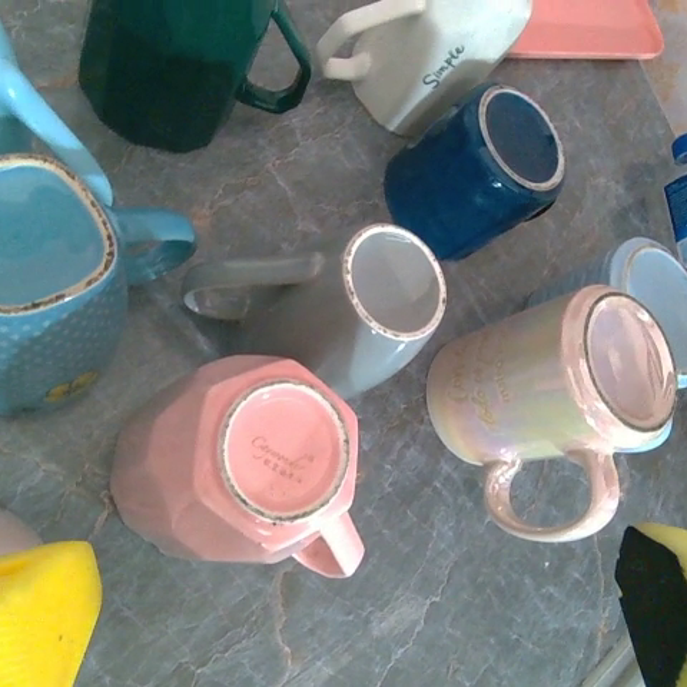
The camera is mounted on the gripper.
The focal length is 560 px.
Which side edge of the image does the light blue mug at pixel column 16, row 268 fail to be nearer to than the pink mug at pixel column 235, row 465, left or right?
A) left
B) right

B

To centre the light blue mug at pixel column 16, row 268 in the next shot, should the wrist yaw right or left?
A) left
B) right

A

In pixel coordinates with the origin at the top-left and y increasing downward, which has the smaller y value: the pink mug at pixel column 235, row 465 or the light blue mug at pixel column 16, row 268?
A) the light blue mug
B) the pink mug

A

